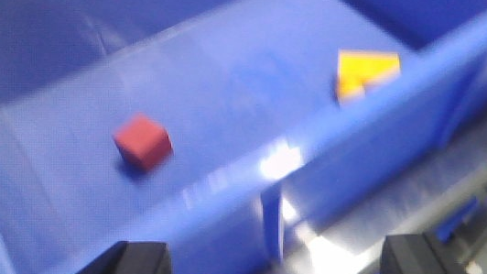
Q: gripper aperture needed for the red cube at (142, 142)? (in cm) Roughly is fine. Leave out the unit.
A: 5
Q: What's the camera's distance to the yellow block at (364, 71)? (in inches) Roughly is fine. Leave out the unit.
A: 18
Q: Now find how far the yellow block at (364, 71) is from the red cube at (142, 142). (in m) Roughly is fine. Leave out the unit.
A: 0.23
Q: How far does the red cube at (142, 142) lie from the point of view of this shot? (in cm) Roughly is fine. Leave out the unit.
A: 41
